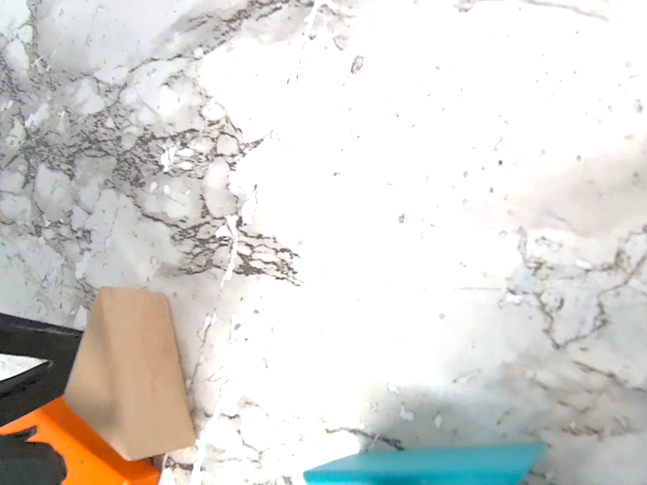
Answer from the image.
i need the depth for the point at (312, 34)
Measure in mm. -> 178 millimeters
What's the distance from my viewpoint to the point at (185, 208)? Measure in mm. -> 198 millimeters
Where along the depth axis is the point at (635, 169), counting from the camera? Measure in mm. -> 114 millimeters
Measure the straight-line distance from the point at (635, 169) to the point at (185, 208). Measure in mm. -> 157 millimeters
